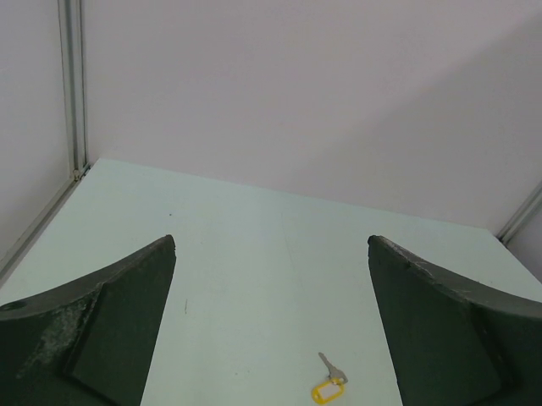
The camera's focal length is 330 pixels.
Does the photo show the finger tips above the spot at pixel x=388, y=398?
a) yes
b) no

a

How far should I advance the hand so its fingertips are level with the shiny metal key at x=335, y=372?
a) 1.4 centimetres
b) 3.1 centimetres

b

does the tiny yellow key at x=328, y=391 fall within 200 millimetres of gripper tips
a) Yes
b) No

b

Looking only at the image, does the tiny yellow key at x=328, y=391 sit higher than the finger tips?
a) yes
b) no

b

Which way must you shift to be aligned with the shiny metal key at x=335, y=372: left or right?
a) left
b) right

b

